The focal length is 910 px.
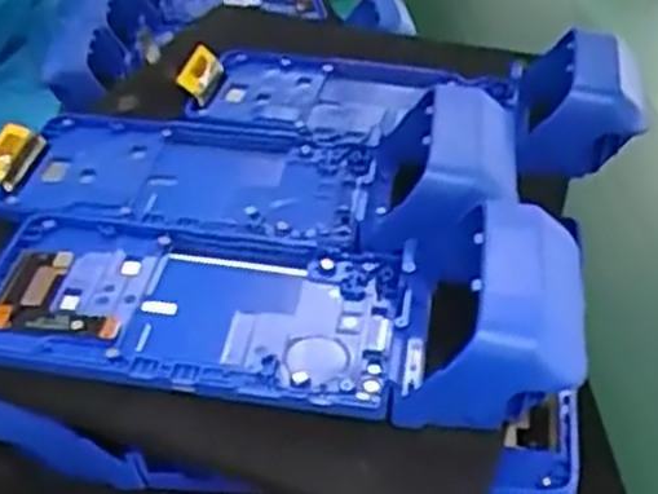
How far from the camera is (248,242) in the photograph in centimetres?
39.1

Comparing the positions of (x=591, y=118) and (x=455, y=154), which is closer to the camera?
(x=455, y=154)

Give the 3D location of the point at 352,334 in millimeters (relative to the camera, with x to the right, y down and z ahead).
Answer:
(9, 33, 346)

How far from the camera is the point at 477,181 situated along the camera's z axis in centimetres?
35.4

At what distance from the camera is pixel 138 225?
1.276ft

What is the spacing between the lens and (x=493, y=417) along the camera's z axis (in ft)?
1.008

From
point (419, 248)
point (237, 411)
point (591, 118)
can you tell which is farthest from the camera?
point (591, 118)

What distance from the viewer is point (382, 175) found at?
16.68 inches

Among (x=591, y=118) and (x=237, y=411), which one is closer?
(x=237, y=411)

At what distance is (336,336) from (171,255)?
0.084 m

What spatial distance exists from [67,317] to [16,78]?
74.6cm

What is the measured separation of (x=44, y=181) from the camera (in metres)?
0.422

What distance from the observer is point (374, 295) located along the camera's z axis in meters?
0.365

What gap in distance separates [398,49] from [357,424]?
0.328 meters

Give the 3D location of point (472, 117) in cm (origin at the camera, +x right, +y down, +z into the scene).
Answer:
(6.2, -5.6, 39.3)

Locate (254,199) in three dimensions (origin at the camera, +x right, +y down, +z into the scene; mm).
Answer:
(-34, -21, 409)

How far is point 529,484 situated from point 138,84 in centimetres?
30.7

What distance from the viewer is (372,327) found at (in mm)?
352

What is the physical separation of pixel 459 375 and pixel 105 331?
13.5 cm

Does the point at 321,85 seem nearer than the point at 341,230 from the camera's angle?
No

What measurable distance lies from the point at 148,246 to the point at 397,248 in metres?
0.105

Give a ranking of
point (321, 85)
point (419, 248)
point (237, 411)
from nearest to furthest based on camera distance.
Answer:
point (237, 411)
point (419, 248)
point (321, 85)

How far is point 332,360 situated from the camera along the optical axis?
337 mm
